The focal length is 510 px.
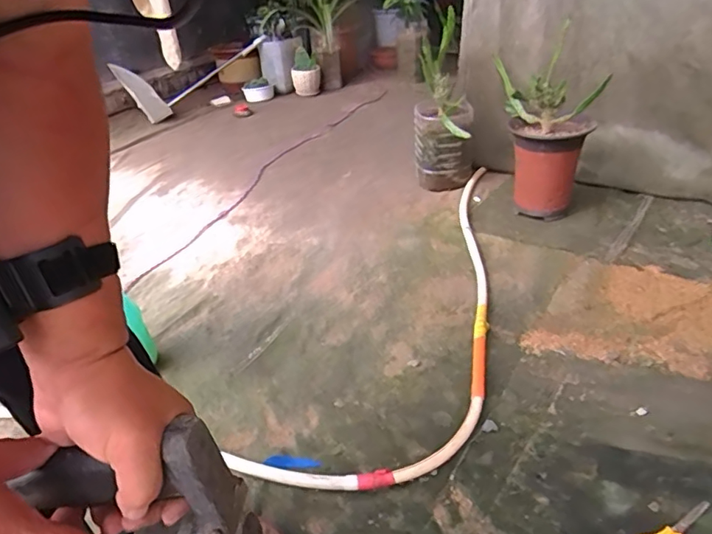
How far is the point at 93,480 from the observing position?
33.9cm

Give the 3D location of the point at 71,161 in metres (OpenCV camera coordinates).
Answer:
(-0.173, -0.064, 0.311)

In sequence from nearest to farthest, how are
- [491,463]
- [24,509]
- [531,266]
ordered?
[24,509] < [491,463] < [531,266]

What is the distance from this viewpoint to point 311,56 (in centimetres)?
263.2

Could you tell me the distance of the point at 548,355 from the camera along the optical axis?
95.1 centimetres

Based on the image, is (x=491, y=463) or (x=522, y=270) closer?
(x=491, y=463)

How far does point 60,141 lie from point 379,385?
2.539ft

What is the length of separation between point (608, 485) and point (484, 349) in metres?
0.32

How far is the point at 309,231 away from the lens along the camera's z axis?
1405mm

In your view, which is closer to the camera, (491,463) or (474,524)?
(474,524)

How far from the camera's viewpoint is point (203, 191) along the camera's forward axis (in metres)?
1.70

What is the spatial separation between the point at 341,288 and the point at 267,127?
1222 mm

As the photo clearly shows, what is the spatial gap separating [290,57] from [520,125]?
1738 mm

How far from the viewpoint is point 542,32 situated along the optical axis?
4.736 ft

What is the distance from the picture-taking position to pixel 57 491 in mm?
343

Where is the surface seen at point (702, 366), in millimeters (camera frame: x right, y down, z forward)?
(546, 158, 821)

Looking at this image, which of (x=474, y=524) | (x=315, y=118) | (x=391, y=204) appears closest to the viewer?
(x=474, y=524)

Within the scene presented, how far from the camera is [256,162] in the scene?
1826 millimetres

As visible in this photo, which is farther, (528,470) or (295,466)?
(295,466)

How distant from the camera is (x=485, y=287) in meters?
1.11

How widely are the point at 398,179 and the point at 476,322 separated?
669mm

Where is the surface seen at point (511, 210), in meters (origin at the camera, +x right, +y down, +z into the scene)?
(0.398, -0.143, 1.335)

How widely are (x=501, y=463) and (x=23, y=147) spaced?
757 mm
